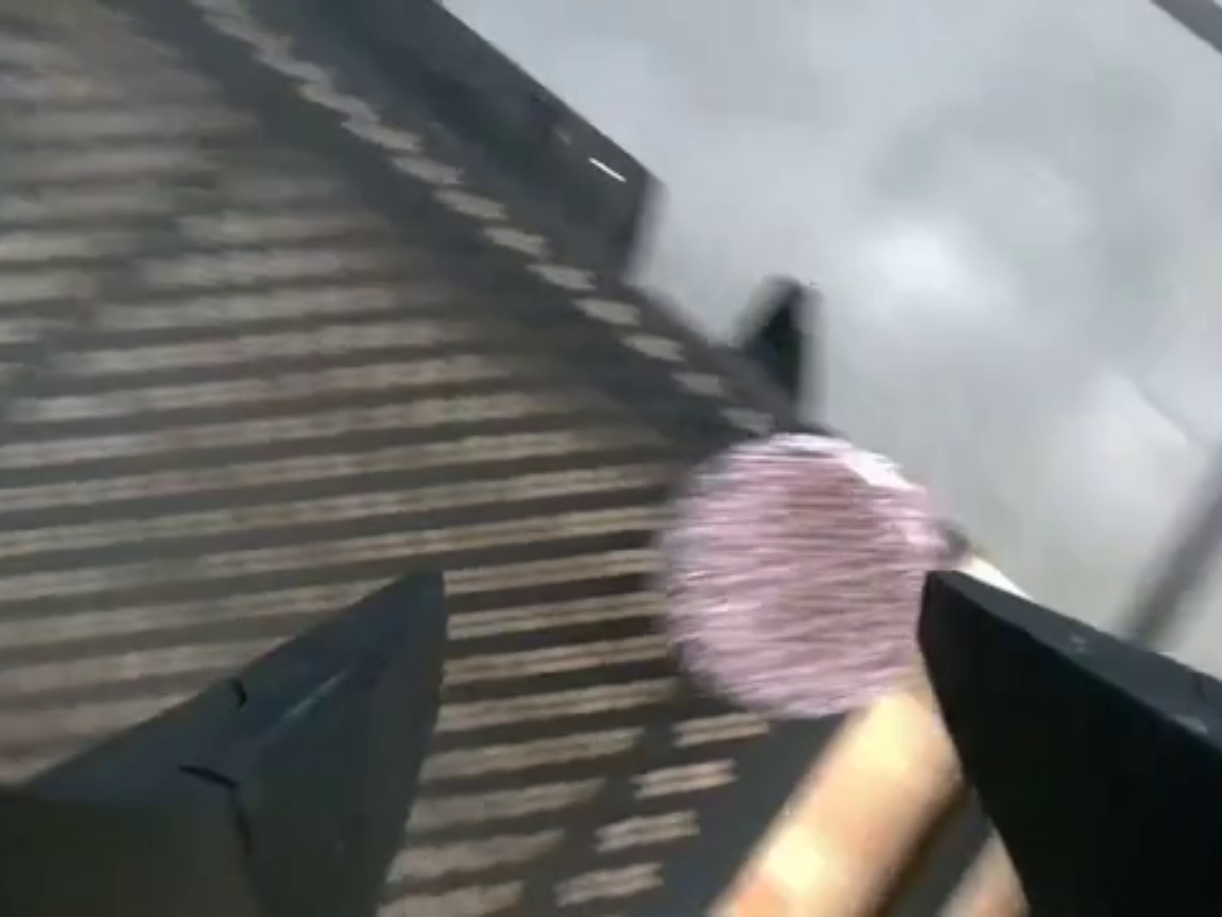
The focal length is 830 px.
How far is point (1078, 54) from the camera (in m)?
1.394
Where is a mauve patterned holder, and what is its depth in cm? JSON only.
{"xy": [805, 543], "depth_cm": 18.5}
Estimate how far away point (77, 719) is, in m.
0.337
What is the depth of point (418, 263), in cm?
37.0
